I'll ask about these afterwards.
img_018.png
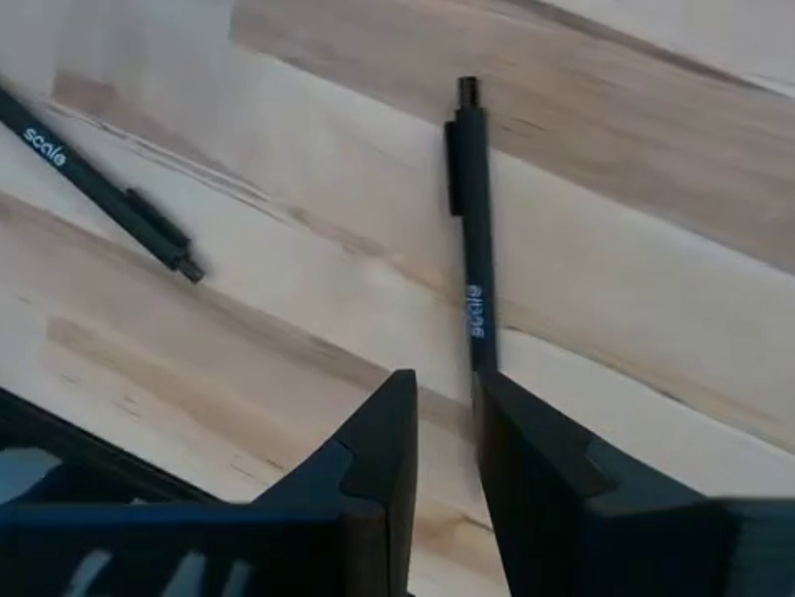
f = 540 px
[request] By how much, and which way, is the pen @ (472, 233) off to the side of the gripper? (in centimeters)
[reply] right 1.4 centimetres
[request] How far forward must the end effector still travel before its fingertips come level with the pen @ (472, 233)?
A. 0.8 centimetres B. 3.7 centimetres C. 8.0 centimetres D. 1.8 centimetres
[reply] C. 8.0 centimetres
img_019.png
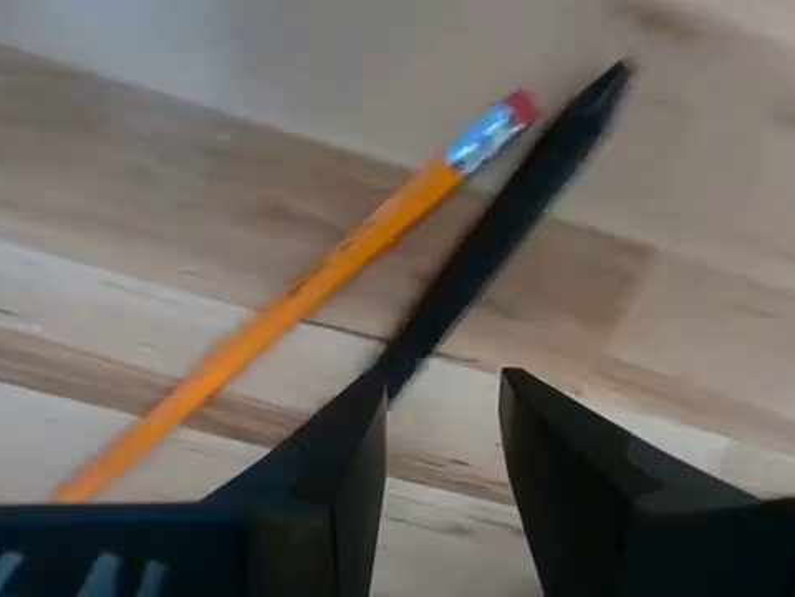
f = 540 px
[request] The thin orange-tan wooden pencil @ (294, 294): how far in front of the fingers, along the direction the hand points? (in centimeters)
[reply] 2.3 centimetres
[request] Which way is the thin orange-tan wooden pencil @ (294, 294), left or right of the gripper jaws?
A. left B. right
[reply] A. left
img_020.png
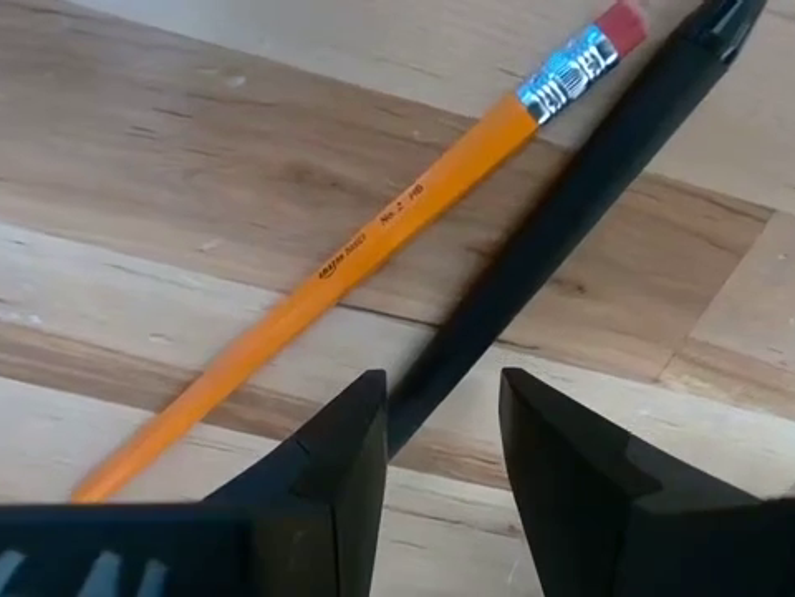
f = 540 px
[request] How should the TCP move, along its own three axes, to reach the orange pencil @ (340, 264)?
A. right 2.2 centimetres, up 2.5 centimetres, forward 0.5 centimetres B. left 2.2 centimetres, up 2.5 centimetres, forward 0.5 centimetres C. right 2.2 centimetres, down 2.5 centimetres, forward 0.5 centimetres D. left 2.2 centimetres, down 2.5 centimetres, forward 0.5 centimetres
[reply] B. left 2.2 centimetres, up 2.5 centimetres, forward 0.5 centimetres
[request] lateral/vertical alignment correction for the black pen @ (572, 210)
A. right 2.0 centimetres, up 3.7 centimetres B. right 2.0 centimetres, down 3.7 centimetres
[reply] A. right 2.0 centimetres, up 3.7 centimetres
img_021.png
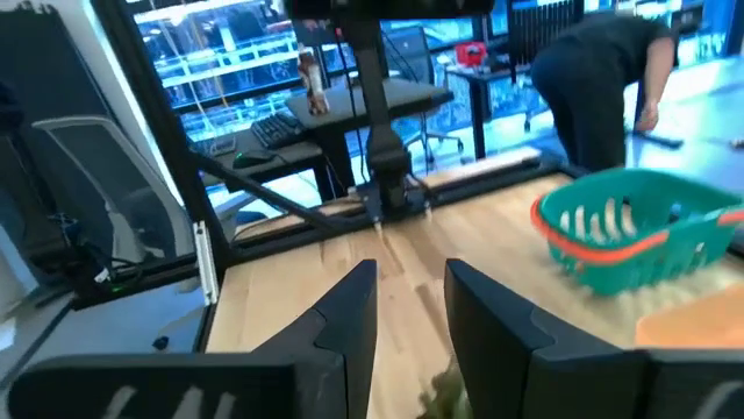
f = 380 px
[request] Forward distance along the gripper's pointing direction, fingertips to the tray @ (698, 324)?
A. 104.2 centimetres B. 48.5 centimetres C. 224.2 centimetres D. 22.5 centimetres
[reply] D. 22.5 centimetres
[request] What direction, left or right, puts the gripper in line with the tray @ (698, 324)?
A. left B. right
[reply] B. right
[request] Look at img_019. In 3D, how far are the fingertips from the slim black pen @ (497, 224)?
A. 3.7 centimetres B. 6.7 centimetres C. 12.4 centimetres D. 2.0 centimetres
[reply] A. 3.7 centimetres
